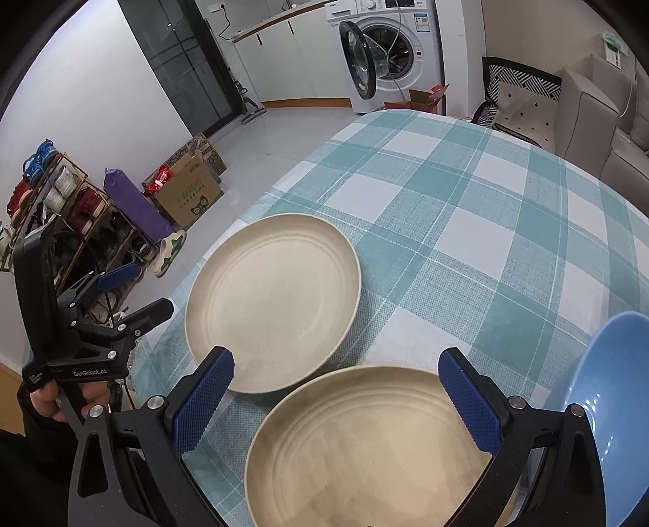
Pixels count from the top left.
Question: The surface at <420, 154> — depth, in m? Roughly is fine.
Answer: 0.31 m, roughly.

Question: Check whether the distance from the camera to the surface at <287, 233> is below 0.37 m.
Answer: yes

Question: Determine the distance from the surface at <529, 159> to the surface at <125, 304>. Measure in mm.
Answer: roughly 1729 mm

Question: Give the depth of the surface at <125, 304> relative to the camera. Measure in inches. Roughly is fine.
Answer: Around 41 in.

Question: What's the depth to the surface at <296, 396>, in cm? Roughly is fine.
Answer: Roughly 16 cm.

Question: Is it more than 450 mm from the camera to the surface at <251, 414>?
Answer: no

